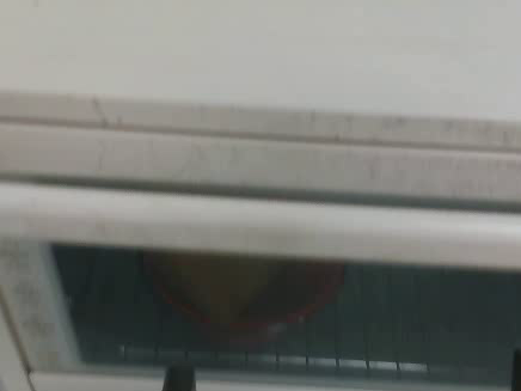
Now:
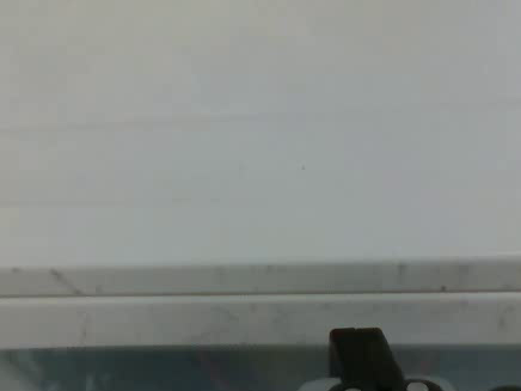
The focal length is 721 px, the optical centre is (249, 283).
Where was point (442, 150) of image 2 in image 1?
[354, 59]
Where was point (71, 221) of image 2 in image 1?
[107, 74]
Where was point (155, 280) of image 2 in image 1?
[163, 114]
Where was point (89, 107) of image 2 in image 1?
[119, 17]
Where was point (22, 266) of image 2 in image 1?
[73, 94]
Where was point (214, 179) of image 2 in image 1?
[205, 61]
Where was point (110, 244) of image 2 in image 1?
[134, 88]
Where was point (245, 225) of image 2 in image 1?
[225, 85]
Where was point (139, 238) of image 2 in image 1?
[154, 86]
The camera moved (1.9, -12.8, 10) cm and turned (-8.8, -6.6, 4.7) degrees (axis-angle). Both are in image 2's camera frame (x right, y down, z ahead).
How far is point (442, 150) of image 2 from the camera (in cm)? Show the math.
In image 1: (354, 59)
Lens distortion: small
With the camera's turn undone = (354, 59) rotated by (8.8, 6.6, -4.7) degrees = (425, -89)
Disparity in y = -89 - 150 = -239 px
Pixels from centre = -89 - 283 = -372 px
Depth = (focal length * move down - pixels from centre * move ahead) / disparity = (721 * (-12.8) - (-372) * 10) / (-239) = (-9228.8 - (-3720)) / (-239) = -5508.8 / (-239) = 23.0 cm
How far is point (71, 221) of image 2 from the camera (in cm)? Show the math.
In image 1: (107, 74)
Lens distortion: small
With the camera's turn undone = (107, 74) rotated by (8.8, 6.6, -4.7) degrees = (164, -38)
Disparity in y = -38 - 221 = -259 px
Pixels from centre = -38 - 283 = -321 px
Depth = (focal length * move down - pixels from centre * move ahead) / disparity = (721 * (-12.8) - (-321) * 10) / (-259) = (-9228.8 - (-3210)) / (-259) = -6018.8 / (-259) = 23.2 cm
